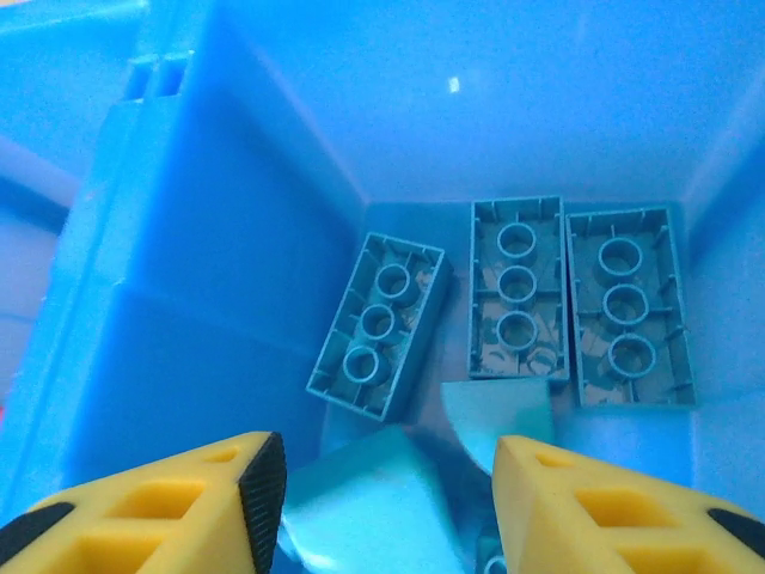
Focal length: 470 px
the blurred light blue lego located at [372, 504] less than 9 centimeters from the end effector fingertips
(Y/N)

Y

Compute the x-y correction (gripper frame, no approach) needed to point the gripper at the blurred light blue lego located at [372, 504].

0.4 centimeters to the left / 4.5 centimeters down

